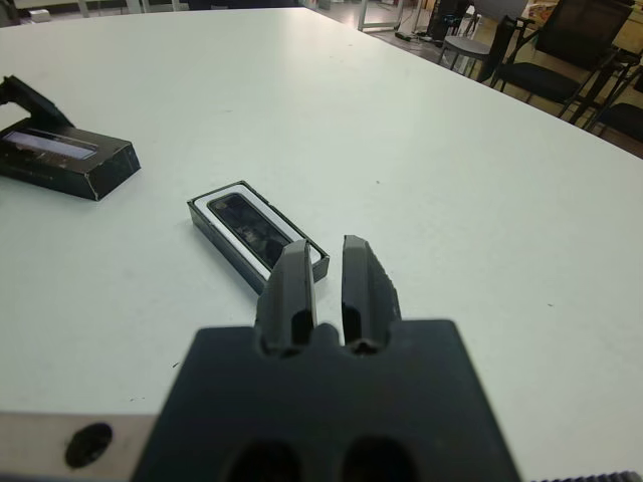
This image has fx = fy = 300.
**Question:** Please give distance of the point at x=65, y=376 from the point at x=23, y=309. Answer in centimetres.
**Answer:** It's about 5.8 cm.

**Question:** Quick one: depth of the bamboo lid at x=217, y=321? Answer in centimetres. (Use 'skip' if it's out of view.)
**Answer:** skip

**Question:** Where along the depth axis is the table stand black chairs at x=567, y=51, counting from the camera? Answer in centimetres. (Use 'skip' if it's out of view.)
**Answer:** Estimated at 185.7 cm.

